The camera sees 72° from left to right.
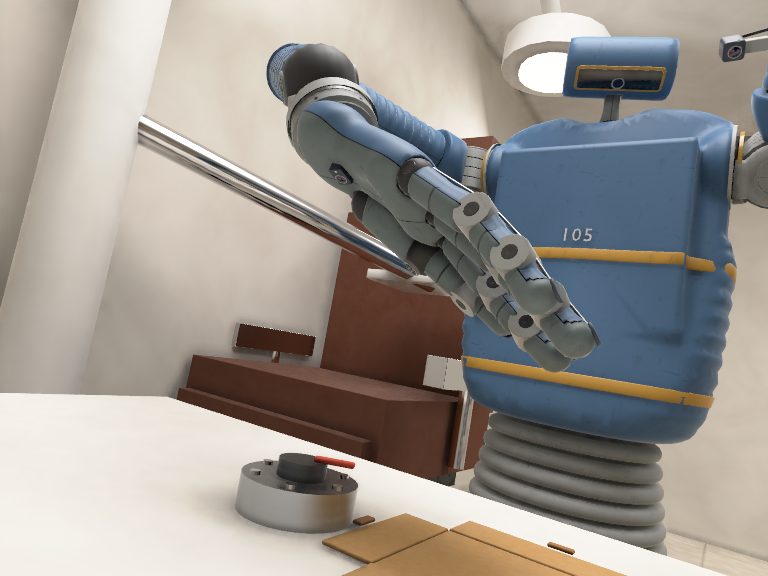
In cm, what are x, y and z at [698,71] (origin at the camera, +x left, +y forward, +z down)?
(-188.9, 318.2, -130.0)

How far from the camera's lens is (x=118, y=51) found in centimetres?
114.0

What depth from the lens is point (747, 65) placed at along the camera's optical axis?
3.050 m

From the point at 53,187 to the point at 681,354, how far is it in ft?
3.998

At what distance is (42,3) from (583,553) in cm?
153.1

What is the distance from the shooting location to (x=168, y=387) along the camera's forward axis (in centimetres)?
159.4

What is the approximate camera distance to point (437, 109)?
9.221 ft

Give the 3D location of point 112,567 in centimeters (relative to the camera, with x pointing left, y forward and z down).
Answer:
(13.8, 27.0, 14.3)

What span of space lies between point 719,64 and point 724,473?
102.07 inches

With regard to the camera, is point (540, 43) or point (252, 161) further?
point (540, 43)

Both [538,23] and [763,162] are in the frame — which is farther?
[538,23]

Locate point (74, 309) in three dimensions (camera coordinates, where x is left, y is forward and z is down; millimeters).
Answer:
(642, 1100, 45)

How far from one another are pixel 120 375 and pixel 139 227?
16.29 inches

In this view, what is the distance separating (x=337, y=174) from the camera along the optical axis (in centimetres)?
45.9

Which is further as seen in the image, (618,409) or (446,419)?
(446,419)

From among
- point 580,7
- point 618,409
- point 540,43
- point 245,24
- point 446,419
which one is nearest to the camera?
point 618,409

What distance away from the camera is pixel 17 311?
1059 millimetres

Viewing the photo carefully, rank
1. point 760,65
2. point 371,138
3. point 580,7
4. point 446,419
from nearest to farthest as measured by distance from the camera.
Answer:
point 371,138
point 446,419
point 580,7
point 760,65

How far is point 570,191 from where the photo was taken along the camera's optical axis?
0.983m

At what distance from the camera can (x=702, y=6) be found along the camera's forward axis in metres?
2.658

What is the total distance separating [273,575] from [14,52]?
137.8 centimetres

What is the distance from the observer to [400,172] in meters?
0.384

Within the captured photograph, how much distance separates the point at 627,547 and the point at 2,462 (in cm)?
51.2
